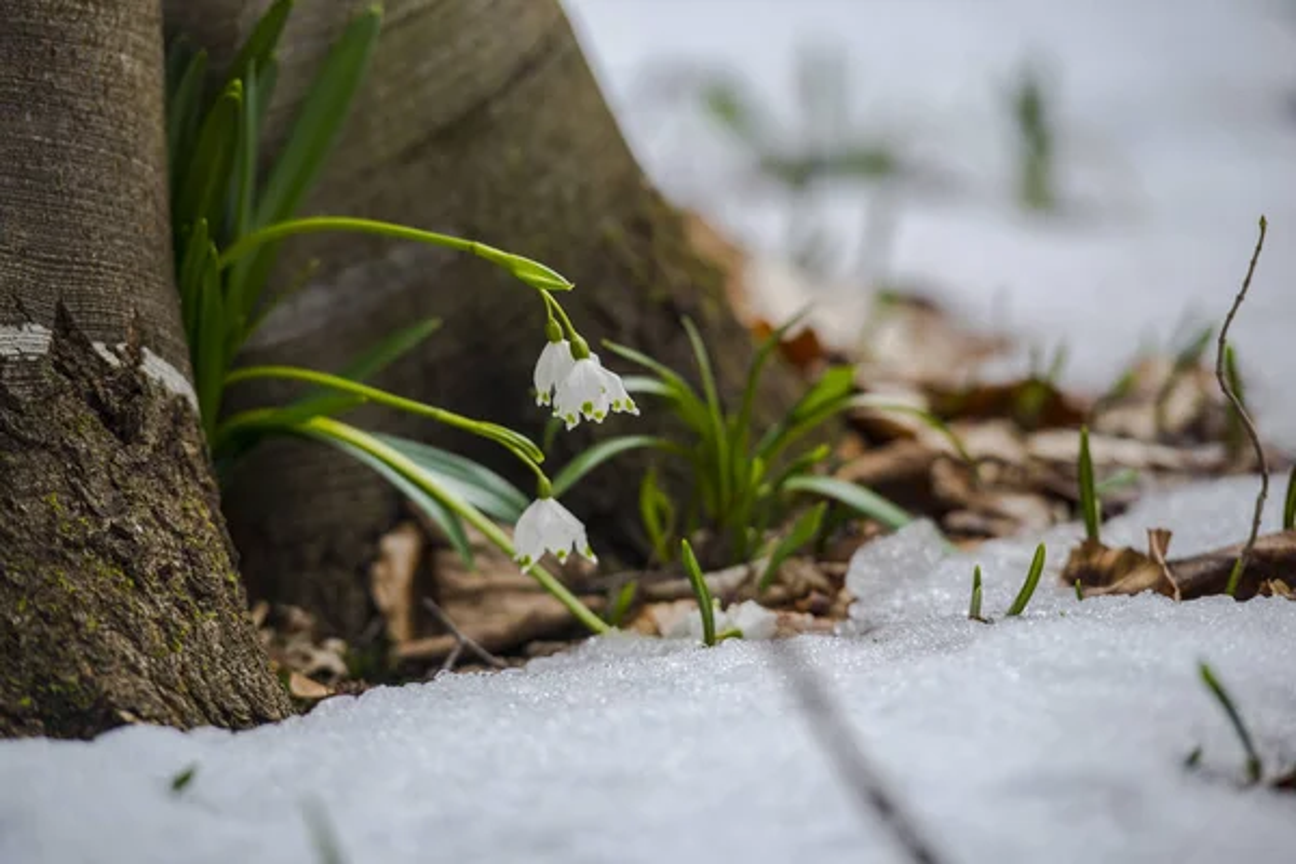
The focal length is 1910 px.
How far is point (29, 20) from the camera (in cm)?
61.4
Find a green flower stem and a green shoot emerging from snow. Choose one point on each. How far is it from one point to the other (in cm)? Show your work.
Green flower stem: at (400, 234), depth ≈ 64.4 cm
Green shoot emerging from snow: at (1234, 722), depth ≈ 50.8 cm
Gap across the image ≈ 27.9 cm
Depth gap = 64.4 - 50.8 = 13.6 cm
Straight-line distance = √(gap across the image² + depth gap²) = √(27.9² + 13.6²) = 31.0 cm
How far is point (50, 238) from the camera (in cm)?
61.2
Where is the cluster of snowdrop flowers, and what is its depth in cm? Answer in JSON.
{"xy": [567, 402], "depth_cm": 62.6}
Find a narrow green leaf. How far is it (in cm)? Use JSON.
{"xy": [713, 420], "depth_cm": 76.5}
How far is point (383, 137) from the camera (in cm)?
77.7
